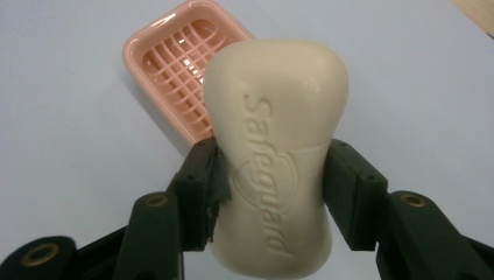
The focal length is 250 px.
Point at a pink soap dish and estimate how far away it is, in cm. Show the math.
Position in the image: (175, 70)
Edges: (152, 100), (243, 28)
Span in the image = sqrt((243 - 152)^2 + (100 - 28)^2) = 116 px
Physical span: about 9.0 cm
Depth = focal length * physical span / span in the image = 250 * 9.0 / 116 = 19.4 cm
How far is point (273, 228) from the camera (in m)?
0.087
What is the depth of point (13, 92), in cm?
19.7
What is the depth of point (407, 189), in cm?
21.2
